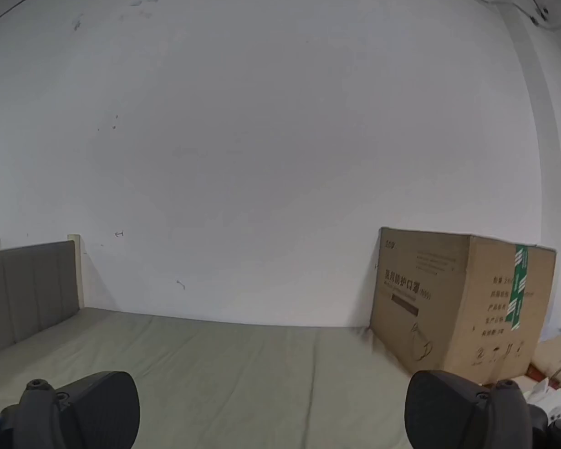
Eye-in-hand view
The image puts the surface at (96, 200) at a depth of 108.3 cm.
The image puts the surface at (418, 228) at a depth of 118.4 cm.
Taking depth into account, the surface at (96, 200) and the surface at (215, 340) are 90.6 cm apart.
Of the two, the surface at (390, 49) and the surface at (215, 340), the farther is the surface at (390, 49).
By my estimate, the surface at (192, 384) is 60.4 cm from the camera.
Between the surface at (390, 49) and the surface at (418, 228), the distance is 99.8 cm.
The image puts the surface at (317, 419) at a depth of 50.4 cm.
